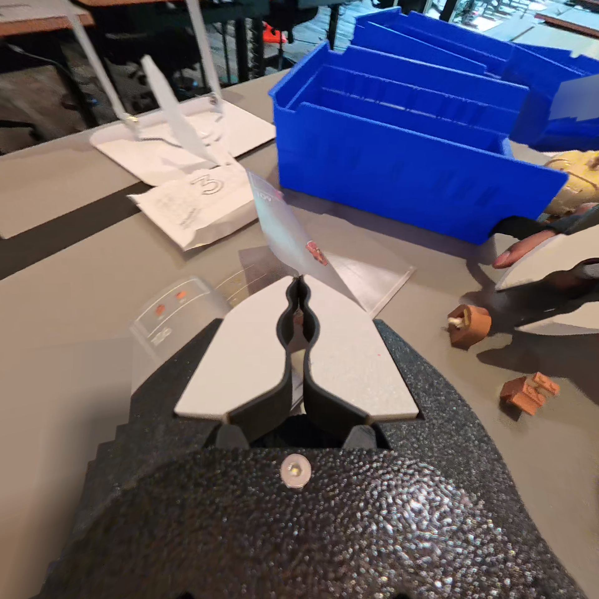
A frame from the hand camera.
Quick one: point (211, 108) or point (317, 377), which is farther out from the camera?
point (211, 108)

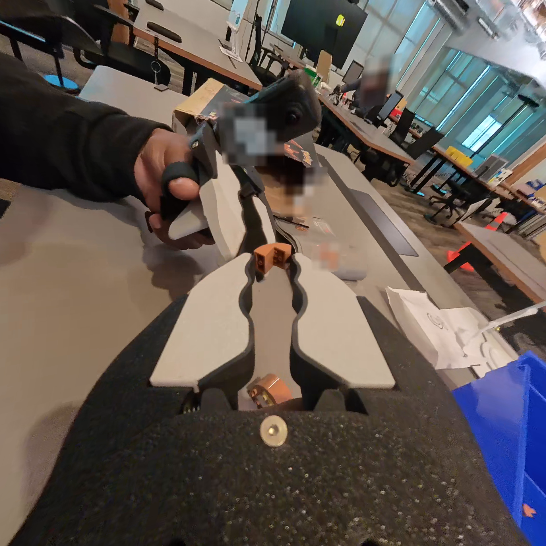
Quick one: point (0, 20) or point (194, 221), which is farther out from the camera?
point (0, 20)

